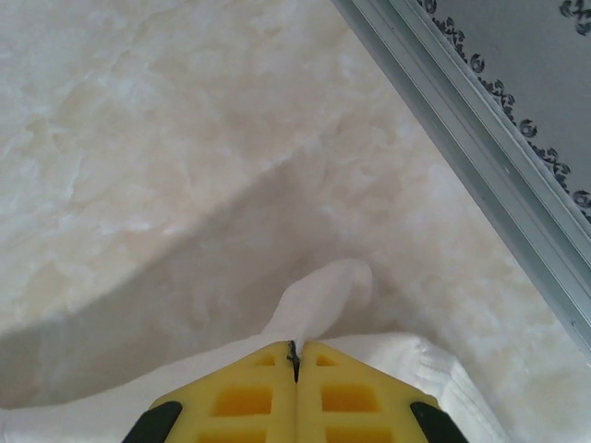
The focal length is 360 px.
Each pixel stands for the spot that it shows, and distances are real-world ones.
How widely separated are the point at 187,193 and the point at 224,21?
12.1 cm

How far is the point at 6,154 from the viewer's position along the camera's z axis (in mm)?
241

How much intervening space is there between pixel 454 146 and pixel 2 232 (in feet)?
0.961

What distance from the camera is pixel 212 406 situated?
2.54 inches

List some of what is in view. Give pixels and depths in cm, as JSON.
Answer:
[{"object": "white t-shirt", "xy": [325, 288], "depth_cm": 19.3}, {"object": "metal frame rail", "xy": [480, 157], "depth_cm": 22.1}]

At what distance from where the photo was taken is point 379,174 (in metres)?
0.218

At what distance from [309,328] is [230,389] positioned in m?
0.119

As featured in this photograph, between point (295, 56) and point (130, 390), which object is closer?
point (130, 390)

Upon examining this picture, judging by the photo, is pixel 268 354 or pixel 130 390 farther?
pixel 130 390

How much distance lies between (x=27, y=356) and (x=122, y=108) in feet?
0.545

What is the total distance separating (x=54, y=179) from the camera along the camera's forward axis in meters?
0.235

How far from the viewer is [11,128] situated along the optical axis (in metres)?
0.244

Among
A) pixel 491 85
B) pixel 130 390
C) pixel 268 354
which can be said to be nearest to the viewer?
pixel 268 354

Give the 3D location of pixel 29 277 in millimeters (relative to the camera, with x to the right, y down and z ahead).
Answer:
(-168, 33, 226)

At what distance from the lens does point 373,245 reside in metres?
0.211

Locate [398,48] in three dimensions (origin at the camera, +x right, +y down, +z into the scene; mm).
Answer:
(68, -118, 240)

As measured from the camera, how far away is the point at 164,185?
228 millimetres

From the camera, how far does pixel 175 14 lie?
24.8 centimetres
